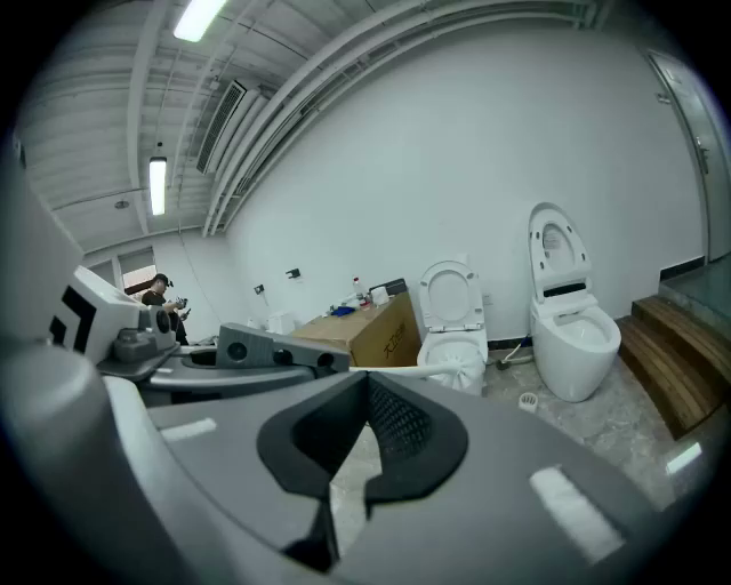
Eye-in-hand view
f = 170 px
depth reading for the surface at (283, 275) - 87.0 inches
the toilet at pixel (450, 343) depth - 37.8 inches
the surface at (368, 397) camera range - 3.9 inches
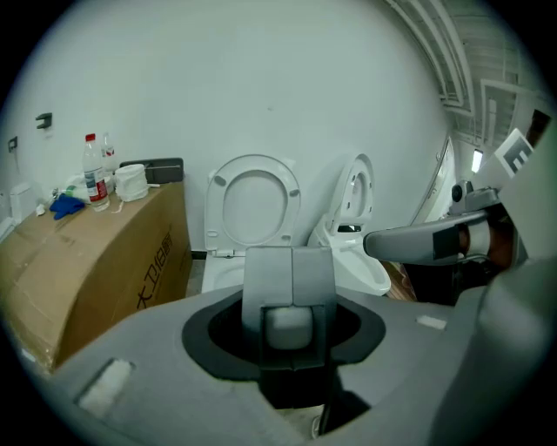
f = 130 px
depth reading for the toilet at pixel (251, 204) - 18.4 inches
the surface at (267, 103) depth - 20.2 inches
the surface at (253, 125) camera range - 21.9 inches
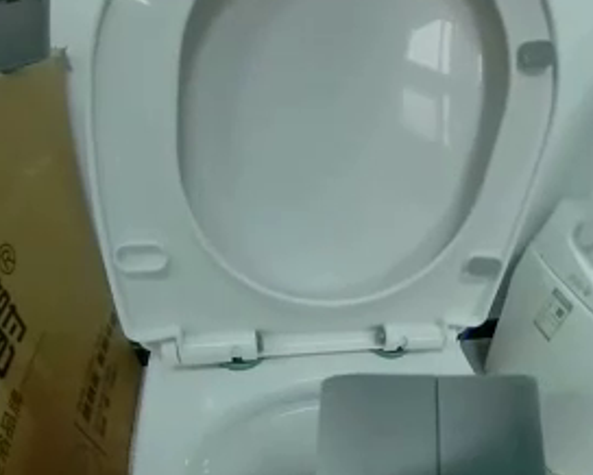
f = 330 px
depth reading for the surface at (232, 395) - 11.8 inches
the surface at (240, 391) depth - 12.0 inches
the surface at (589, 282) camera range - 16.6 inches
